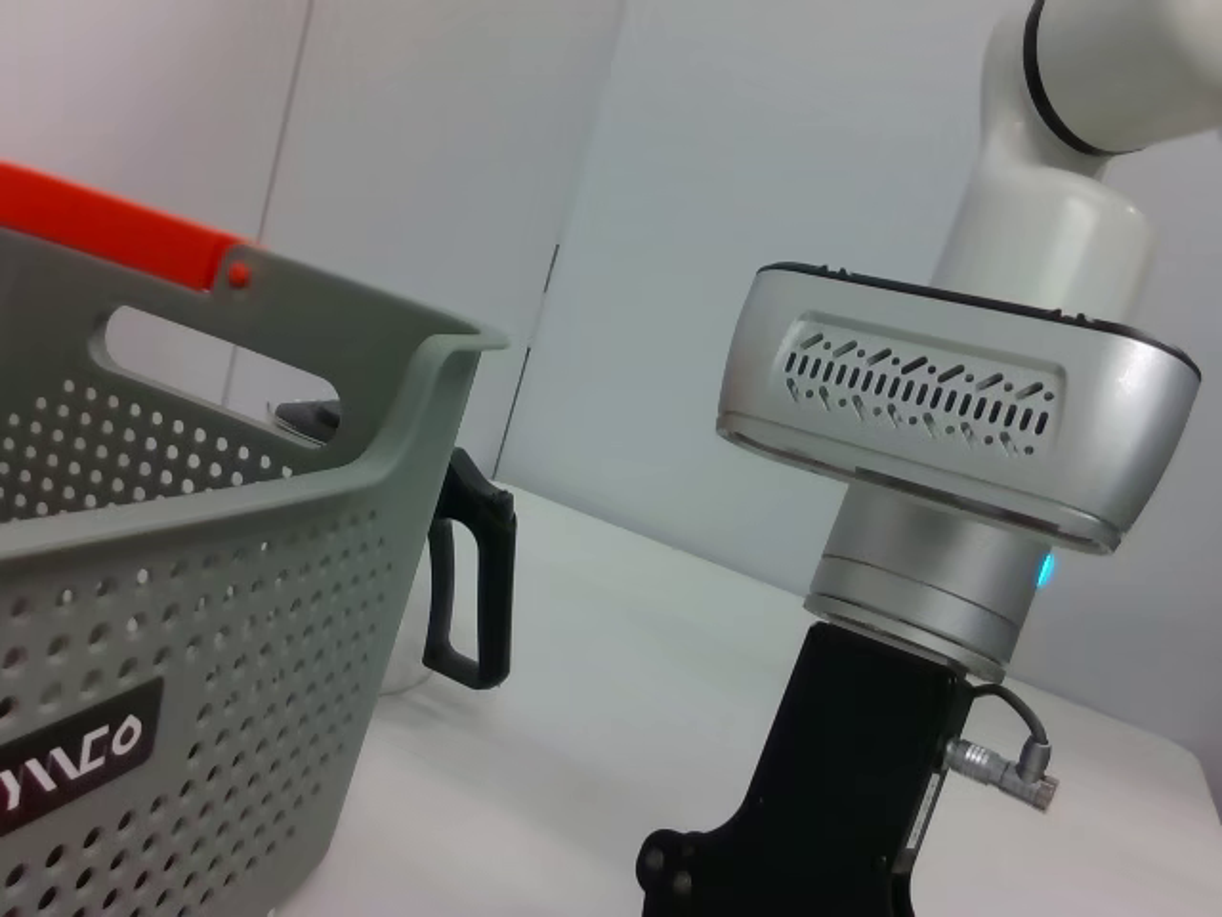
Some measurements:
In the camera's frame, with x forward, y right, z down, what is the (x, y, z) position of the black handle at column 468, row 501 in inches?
[19.9, -2.2, 0.6]
